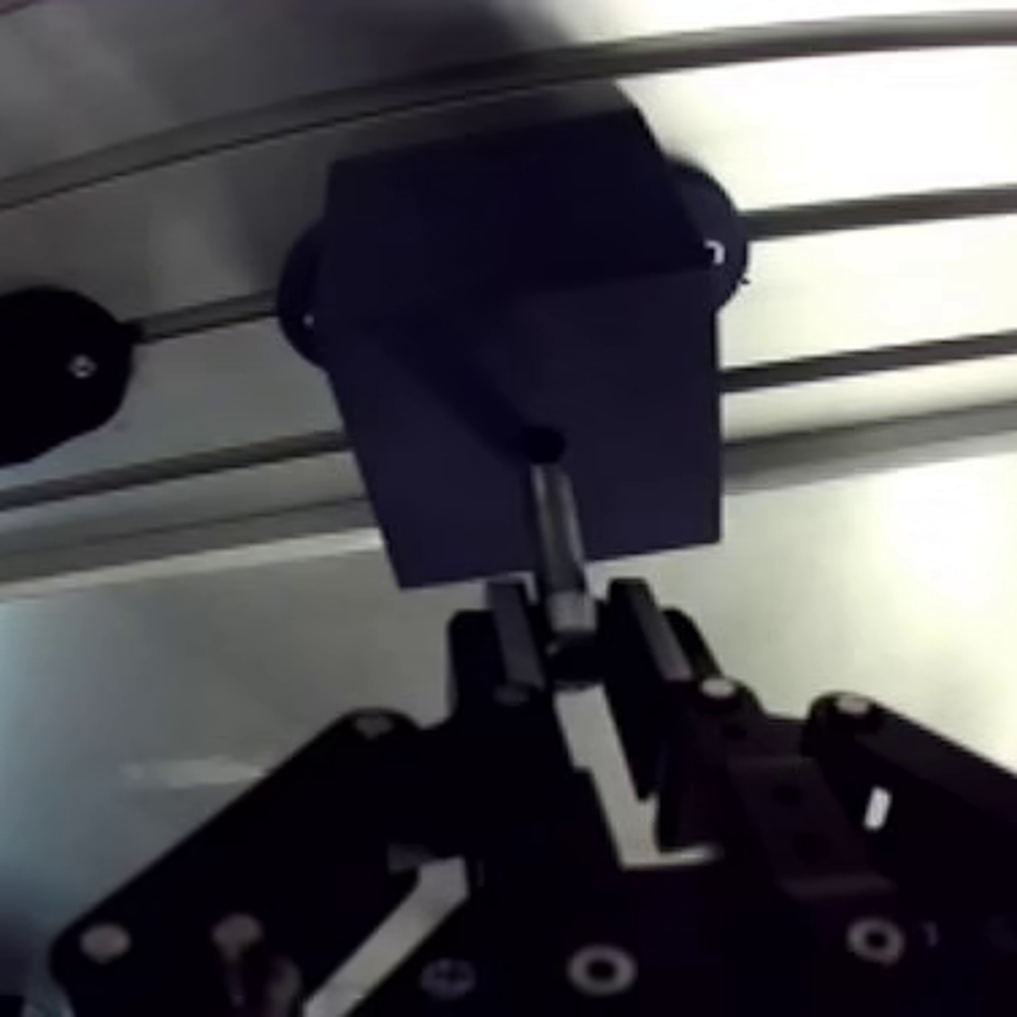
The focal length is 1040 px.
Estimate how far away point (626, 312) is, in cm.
18.5
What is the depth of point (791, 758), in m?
0.112
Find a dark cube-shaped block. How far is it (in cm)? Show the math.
Location: (520, 352)
Edges: (326, 378), (714, 319)
Span in pixels = √((714 - 326)² + (378 - 319)²) = 392 px
Actual span ≈ 7.4 cm
Distance = focal length × actual span / span in pixels = 1040 × 7.4 / 392 = 19.6 cm
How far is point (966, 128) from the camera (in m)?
0.218
